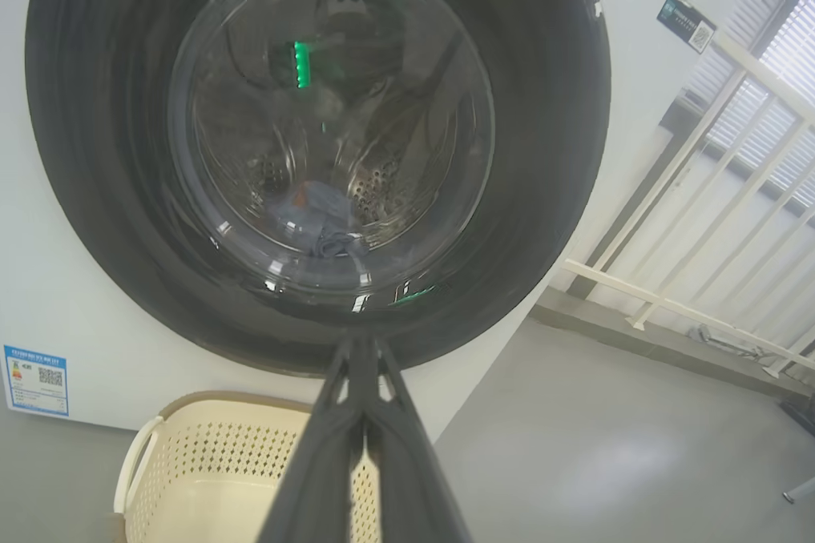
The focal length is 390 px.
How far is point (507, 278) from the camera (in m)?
0.389
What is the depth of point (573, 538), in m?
0.644
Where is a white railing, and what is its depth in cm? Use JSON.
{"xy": [779, 323], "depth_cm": 143.0}
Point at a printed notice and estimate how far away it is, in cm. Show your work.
Pixel: (38, 379)
Endpoints: (9, 376), (67, 386)
Apparent size = sqrt((67 - 9)^2 + (386 - 376)^2) = 59 px
Real size: about 6.6 cm
Distance = focal length * real size / apparent size = 390 * 6.6 / 59 = 43.6 cm
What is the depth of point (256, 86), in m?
0.346
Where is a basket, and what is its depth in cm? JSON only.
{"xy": [205, 463], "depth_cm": 50.1}
